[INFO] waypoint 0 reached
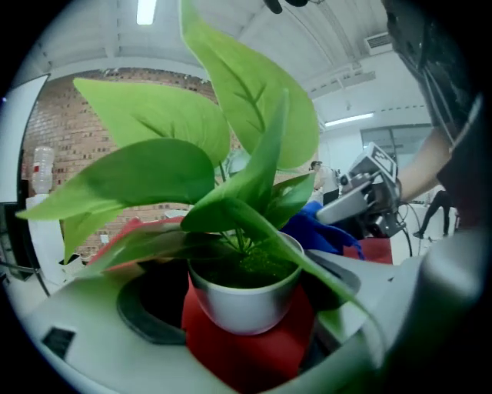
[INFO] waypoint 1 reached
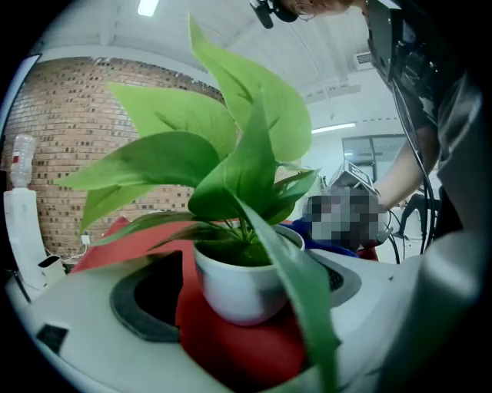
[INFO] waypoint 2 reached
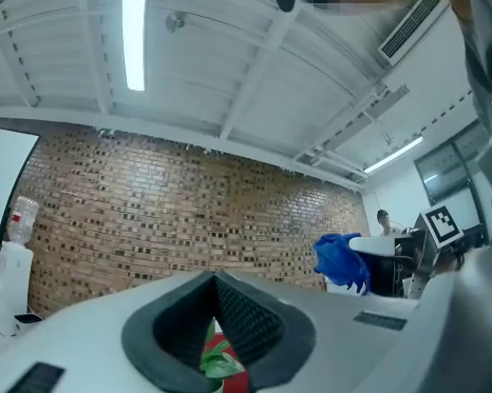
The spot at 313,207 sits 2.77m from the camera.
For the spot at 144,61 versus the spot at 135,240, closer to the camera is the spot at 144,61.
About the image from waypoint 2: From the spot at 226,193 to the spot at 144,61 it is 1.73m.
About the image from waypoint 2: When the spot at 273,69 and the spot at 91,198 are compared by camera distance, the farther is the spot at 273,69.
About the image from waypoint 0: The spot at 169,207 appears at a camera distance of 1.22m.
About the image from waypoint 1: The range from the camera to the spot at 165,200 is 1.18m.
